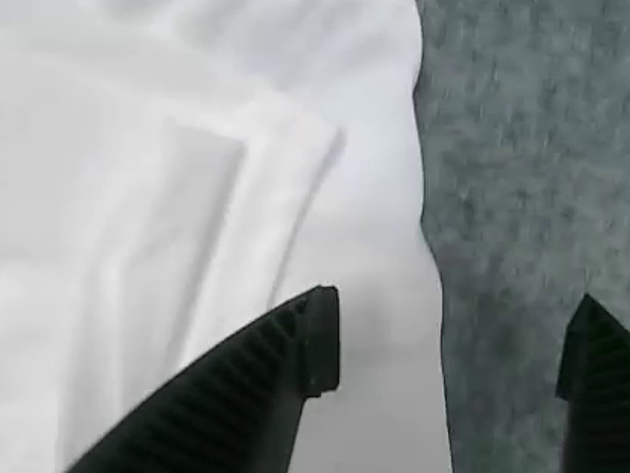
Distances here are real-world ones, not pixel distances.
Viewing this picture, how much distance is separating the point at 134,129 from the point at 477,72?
0.319 ft

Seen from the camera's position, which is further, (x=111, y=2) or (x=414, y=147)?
(x=414, y=147)

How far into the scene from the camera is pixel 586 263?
0.22 metres

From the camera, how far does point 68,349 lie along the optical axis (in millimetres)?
173

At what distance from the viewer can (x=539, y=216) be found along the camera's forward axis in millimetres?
208

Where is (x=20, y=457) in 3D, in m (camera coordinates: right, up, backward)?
(-0.069, -0.052, -0.174)

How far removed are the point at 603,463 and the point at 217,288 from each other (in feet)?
0.37

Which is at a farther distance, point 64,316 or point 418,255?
point 418,255

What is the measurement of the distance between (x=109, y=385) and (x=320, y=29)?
10.5 cm

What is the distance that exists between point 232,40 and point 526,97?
0.09 m

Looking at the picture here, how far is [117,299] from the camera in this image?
0.573ft

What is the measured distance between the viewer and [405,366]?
7.92 inches

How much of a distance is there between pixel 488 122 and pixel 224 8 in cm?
8.2

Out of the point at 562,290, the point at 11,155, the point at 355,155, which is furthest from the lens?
the point at 562,290

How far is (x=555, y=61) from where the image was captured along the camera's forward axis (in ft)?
0.66

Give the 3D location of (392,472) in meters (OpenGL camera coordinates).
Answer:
(0.023, -0.069, -0.205)

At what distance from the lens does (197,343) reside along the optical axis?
0.596ft

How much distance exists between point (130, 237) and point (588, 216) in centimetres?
13.9

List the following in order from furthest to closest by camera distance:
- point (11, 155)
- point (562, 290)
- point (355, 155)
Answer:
point (562, 290), point (355, 155), point (11, 155)

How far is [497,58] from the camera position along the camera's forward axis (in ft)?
0.64

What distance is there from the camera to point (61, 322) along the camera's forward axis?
172 mm

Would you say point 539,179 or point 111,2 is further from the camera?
point 539,179

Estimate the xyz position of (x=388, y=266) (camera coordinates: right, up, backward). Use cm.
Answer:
(2.1, -0.9, -19.5)
